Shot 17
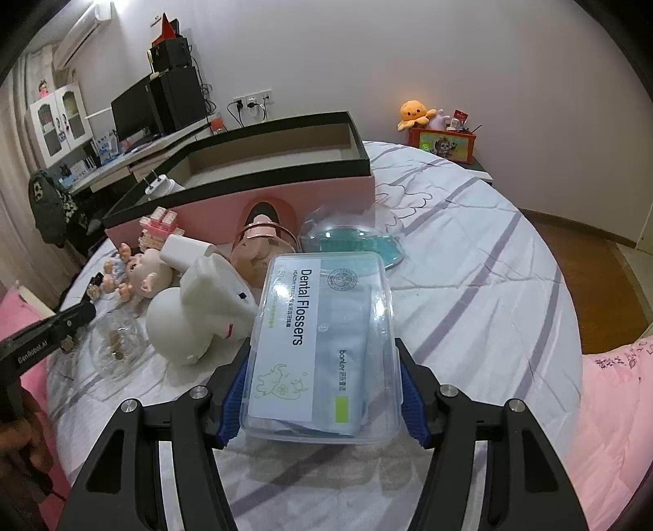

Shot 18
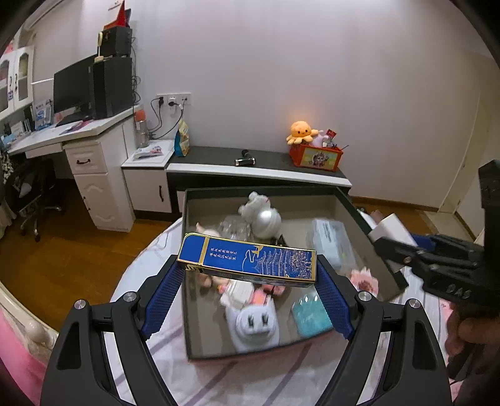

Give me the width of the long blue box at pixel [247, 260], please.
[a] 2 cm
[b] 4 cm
a
